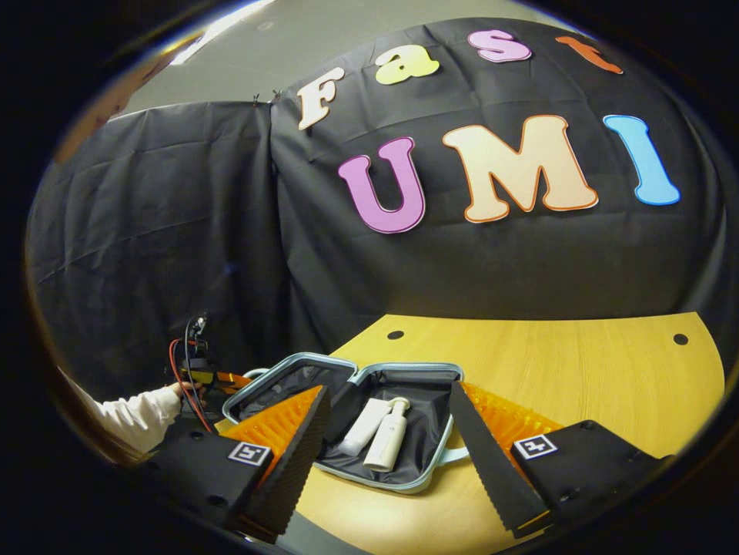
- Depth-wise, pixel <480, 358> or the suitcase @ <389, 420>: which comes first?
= suitcase @ <389, 420>
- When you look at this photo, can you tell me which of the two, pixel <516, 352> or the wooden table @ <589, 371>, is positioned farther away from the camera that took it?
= pixel <516, 352>
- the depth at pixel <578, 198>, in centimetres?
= 41.0
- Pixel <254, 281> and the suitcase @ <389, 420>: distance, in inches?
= 31.6
